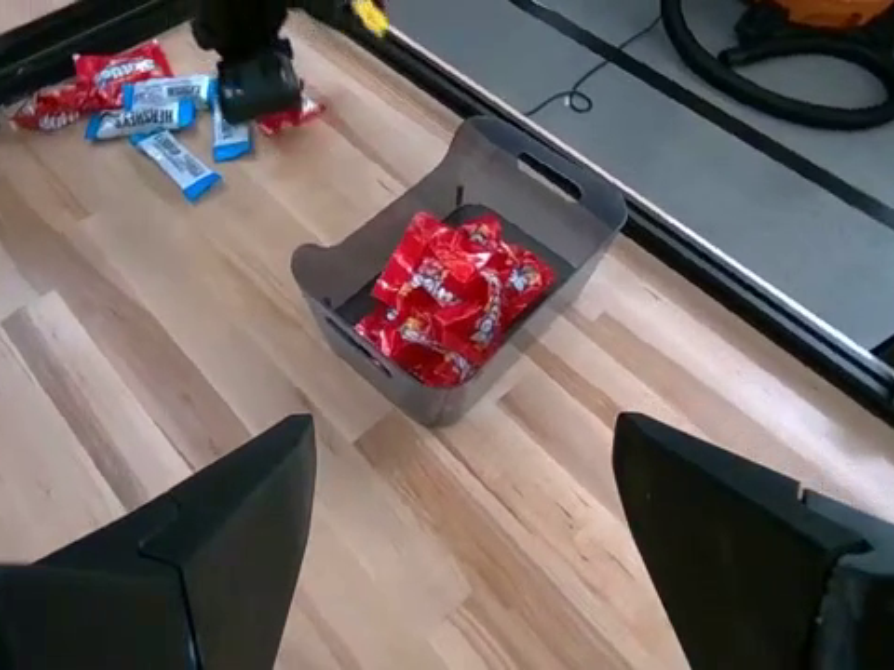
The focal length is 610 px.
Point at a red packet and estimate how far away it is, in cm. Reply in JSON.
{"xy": [133, 66], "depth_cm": 57.5}
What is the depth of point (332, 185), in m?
0.512
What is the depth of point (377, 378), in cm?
39.5
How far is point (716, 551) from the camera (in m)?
0.076
